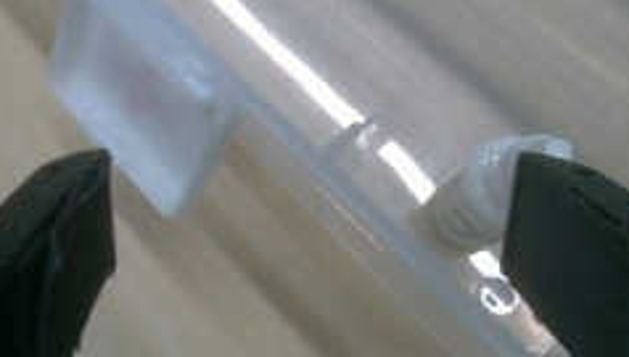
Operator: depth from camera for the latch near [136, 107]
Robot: About 7.0in.
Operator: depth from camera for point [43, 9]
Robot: About 9.8in.
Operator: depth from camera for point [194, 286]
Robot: About 8.8in.
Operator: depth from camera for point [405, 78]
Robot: About 9.5in.
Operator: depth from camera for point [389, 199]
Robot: About 9.1in.
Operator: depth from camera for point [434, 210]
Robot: About 9.0in.
